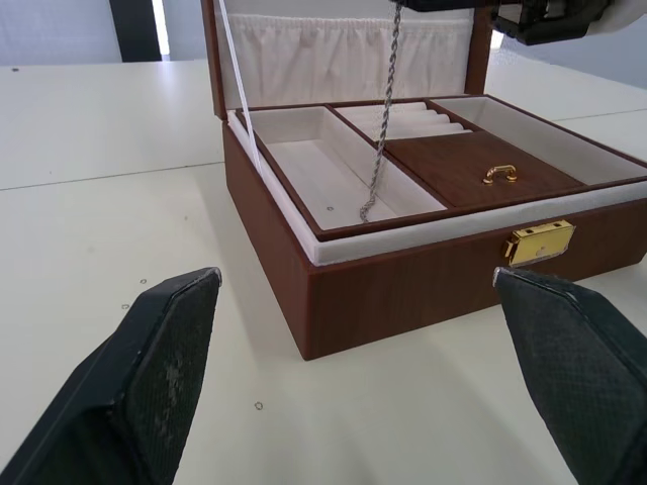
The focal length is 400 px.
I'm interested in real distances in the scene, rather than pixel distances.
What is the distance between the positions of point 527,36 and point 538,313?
15.9 centimetres

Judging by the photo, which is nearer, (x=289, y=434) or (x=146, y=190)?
(x=289, y=434)

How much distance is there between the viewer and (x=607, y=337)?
6.4cm

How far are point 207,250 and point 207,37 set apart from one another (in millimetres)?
138

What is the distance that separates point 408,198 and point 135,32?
0.811m

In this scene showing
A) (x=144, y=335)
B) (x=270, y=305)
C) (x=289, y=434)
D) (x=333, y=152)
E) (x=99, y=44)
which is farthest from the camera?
(x=99, y=44)

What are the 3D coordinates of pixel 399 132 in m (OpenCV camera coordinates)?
(0.048, -0.070, 0.260)

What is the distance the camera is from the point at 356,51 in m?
0.312

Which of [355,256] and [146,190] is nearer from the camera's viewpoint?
[355,256]

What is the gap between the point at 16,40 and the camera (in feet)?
2.306

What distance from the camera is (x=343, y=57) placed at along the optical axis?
30.9 centimetres

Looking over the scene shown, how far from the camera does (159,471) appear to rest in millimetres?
65

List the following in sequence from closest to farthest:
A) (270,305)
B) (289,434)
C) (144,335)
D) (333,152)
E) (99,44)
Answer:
(144,335), (289,434), (270,305), (333,152), (99,44)

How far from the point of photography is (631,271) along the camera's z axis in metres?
0.248

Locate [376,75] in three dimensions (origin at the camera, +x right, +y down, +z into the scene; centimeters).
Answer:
(4.1, -13.5, 32.6)

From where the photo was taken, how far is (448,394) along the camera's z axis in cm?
16.9

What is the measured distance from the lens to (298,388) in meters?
0.168

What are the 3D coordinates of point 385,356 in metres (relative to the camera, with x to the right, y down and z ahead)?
(0.027, 0.053, 0.183)

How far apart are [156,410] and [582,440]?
7.2 cm

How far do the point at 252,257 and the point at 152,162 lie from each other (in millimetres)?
162

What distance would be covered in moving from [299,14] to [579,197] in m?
0.220

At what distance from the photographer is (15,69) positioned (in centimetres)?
54.5

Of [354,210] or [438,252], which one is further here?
[354,210]
